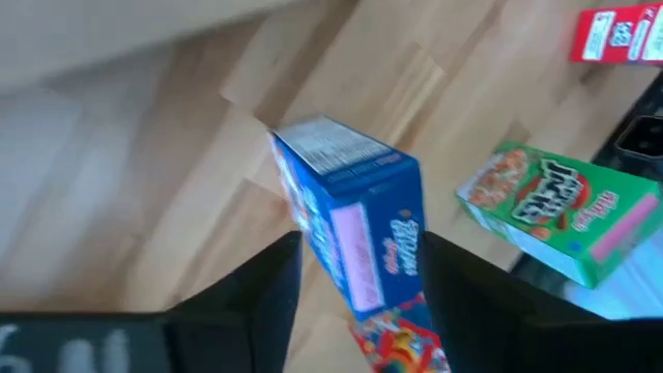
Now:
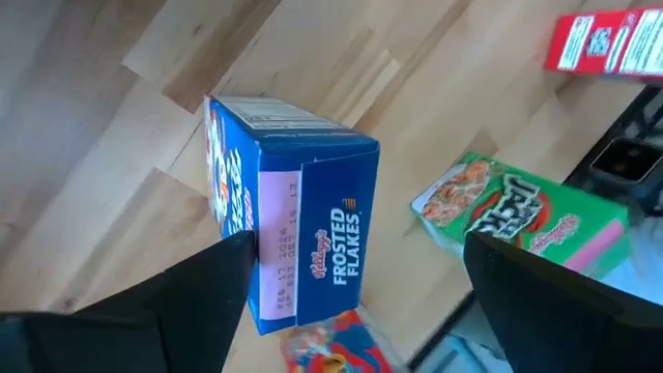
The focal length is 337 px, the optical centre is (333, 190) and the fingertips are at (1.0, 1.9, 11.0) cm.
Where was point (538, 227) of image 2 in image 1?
[580, 204]
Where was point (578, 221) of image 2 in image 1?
[615, 196]
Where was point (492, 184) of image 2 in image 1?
[531, 170]
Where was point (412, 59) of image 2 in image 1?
[453, 64]
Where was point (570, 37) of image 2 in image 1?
[592, 32]
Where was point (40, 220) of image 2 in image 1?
[156, 231]
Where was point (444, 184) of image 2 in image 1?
[486, 173]
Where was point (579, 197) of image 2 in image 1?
[614, 175]
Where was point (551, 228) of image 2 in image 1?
[590, 204]
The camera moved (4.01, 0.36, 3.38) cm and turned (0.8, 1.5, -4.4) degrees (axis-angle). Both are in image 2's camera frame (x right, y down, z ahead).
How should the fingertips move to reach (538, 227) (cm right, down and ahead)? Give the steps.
Match in image 1: (580, 204)
Lens distortion: small, but the parallax is too slight for a reliable depth
Depth ≈ 20.2 cm
Right of the camera = (x - centre x) · depth / focal length = (538 - 333) · 20.2 / 337 = 12.3 cm
Down from the camera = (y - centre y) · depth / focal length = (227 - 190) · 20.2 / 337 = 2.2 cm
Offset = (right, down, depth) - fingertips = (12.3, 2.2, 20.2) - (1.0, 1.9, 11.0) = (11.3, 0.3, 9.2) cm
Between the fingers? no
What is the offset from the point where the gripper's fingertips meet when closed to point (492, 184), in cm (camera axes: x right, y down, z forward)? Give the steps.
Match in image 1: (531, 170)
Lens distortion: small
Without the rotation = (531, 170) rotated by (-0.8, -1.5, 4.4) degrees = (520, 190)
Parallax in x = 520 - 492 = 28 px
Pixels from centre = 520 - 333 = 187 px
Depth = (focal length · move right - pixels from centre · move ahead) / parallax = (337 · 4.01 - 187 · 3.38) / 28 = (1351.37 - 632.06) / 28 = 719.31 / 28 = 25.7 cm
Right of the camera = (x - centre x) · depth / focal length = (492 - 333) · 25.7 / 337 = 12.1 cm
Down from the camera = (y - centre y) · depth / focal length = (184 - 190) · 25.7 / 337 = -0.5 cm
Offset = (right, down, depth) - fingertips = (12.1, -0.5, 25.7) - (1.0, 1.9, 11.0) = (11.1, -2.4, 14.7) cm
Between the fingers? no
